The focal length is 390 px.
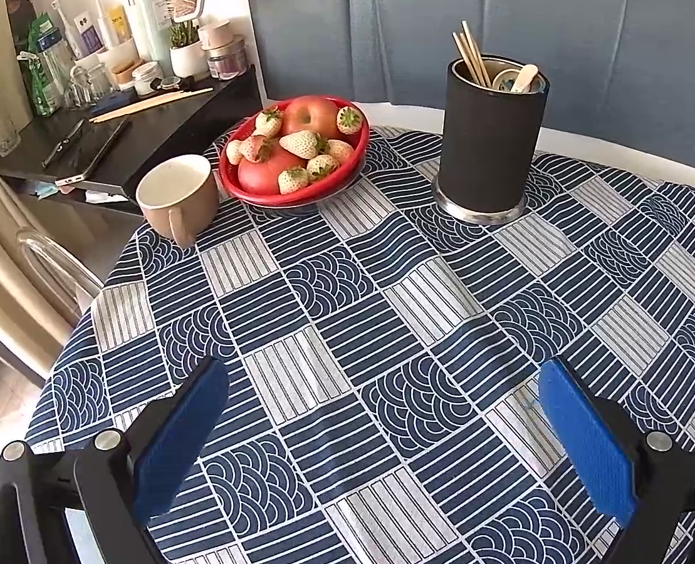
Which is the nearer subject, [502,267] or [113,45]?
[502,267]

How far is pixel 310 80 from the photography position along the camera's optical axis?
59.8 centimetres

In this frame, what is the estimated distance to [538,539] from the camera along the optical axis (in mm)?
217

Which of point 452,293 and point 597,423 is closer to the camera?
point 597,423

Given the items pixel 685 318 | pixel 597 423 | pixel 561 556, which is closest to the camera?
pixel 597 423

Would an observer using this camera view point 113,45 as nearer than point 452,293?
No

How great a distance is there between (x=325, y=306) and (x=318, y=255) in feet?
0.215

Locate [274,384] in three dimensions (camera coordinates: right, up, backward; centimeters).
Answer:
(-6.4, -8.9, -32.3)

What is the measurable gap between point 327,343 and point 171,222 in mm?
205

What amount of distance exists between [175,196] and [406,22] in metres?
0.402

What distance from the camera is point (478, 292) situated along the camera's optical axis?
0.362 m

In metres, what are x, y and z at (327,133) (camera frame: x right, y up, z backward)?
(-0.024, 0.164, -0.404)

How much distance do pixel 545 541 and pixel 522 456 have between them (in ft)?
0.250

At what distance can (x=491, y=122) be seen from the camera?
1.059 feet

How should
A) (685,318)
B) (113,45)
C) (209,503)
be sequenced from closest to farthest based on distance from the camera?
(209,503) < (685,318) < (113,45)

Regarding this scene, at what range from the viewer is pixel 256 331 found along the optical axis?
35.7 cm

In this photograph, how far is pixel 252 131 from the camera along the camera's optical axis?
457 millimetres

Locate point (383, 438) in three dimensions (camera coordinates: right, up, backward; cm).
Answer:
(2.7, -12.4, -28.7)

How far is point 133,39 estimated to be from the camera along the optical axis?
0.569m

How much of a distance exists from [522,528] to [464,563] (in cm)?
5.2

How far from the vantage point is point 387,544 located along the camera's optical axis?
0.768 feet

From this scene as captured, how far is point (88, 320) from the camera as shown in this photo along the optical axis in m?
0.364
